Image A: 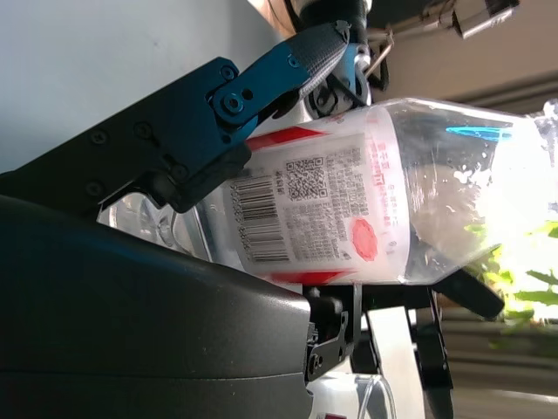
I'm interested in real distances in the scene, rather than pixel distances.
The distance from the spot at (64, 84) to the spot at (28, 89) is 0.6 inches.
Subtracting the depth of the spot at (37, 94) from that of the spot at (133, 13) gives 1.6 inches.
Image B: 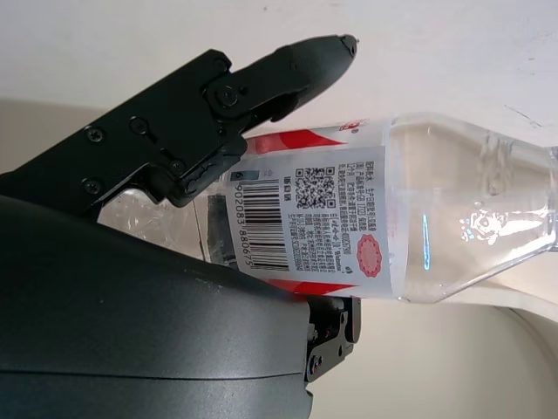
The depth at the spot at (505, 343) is 23.2 inches.
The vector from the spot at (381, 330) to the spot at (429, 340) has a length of 3.3 inches.
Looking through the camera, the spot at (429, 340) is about 23.0 inches away.
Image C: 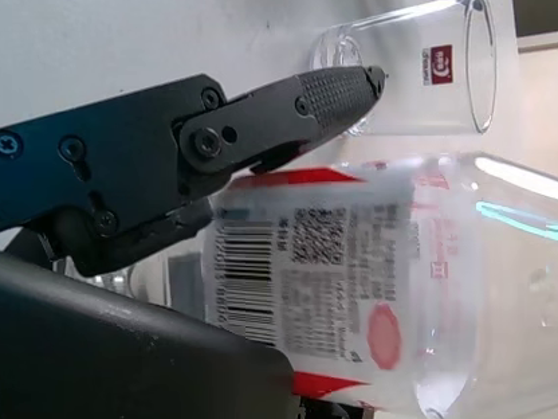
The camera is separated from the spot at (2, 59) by 5.5 inches.
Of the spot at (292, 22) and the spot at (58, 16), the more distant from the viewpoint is the spot at (292, 22).
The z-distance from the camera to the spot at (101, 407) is 2.3 inches.
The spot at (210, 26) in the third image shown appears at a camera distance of 8.1 inches.
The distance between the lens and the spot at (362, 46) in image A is 9.5 inches.
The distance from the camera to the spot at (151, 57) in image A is 6.8 inches.
